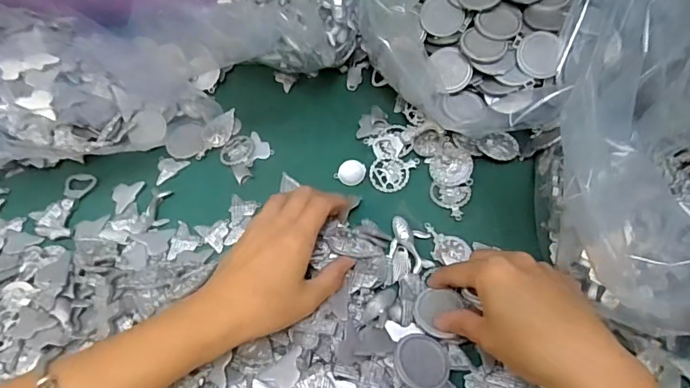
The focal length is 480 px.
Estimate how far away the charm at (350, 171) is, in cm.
43.0
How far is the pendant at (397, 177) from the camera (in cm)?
42.9
